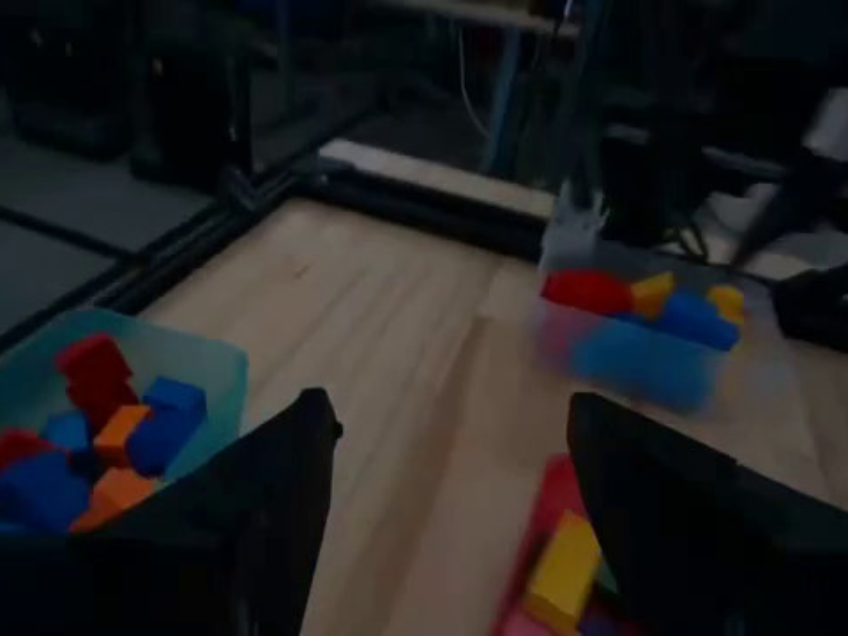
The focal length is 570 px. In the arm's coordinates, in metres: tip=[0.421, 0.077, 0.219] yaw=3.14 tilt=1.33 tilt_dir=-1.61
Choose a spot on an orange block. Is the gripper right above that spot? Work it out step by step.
Orange block: at (131, 414)
Spot straight below the gripper: below the image
Offset right in the image ≈ -0.150 m
Offset up in the image ≈ 0.165 m
Image right, in the arm's axes = (cos(yaw), sin(yaw)) = (cos(3.14), sin(3.14)) = (-1.000, 0.002)
Image up, in the arm's axes = (-sin(yaw), cos(yaw)) = (-0.002, -1.000)
Move = offset right * image right + offset up * image up = -0.150 * (-1.000, 0.002) + 0.165 * (-0.002, -1.000) = (0.150, -0.165) m
Goal = tip + move = (0.421, 0.077) + (0.150, -0.165) = (0.571, -0.088) m
Length of the move = sqrt(0.150^2 + (-0.165)^2) = 0.223 m
Lined up (within 0.02 m)? 0.223 >= 0.02, so no
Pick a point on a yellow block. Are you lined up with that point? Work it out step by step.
Yellow block: at (559, 589)
Spot straight below the gripper: below the image
Offset right in the image ≈ 0.082 m
Offset up in the image ≈ 0.071 m
Image right, in the arm's axes = (cos(yaw), sin(yaw)) = (cos(3.14), sin(3.14)) = (-1.000, 0.002)
Image up, in the arm's axes = (-sin(yaw), cos(yaw)) = (-0.002, -1.000)
Move = offset right * image right + offset up * image up = 0.082 * (-1.000, 0.002) + 0.071 * (-0.002, -1.000) = (-0.082, -0.071) m
Goal = tip + move = (0.421, 0.077) + (-0.082, -0.071) = (0.339, 0.006) m
Length of the move = sqrt((-0.082)^2 + (-0.071)^2) = 0.108 m
Lined up (within 0.02 m)? 0.108 >= 0.02, so no
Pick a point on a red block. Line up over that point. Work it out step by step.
Red block: at (18, 444)
Spot straight below the gripper: below the image
Offset right in the image ≈ -0.187 m
Offset up in the image ≈ 0.122 m
Image right, in the arm's axes = (cos(yaw), sin(yaw)) = (cos(3.14), sin(3.14)) = (-1.000, 0.002)
Image up, in the arm's axes = (-sin(yaw), cos(yaw)) = (-0.002, -1.000)
Move = offset right * image right + offset up * image up = -0.187 * (-1.000, 0.002) + 0.122 * (-0.002, -1.000) = (0.187, -0.122) m
Goal = tip + move = (0.421, 0.077) + (0.187, -0.122) = (0.608, -0.045) m
Length of the move = sqrt(0.187^2 + (-0.122)^2) = 0.223 m
Lined up before the move (within 0.02 m)? 0.223 >= 0.02, so no
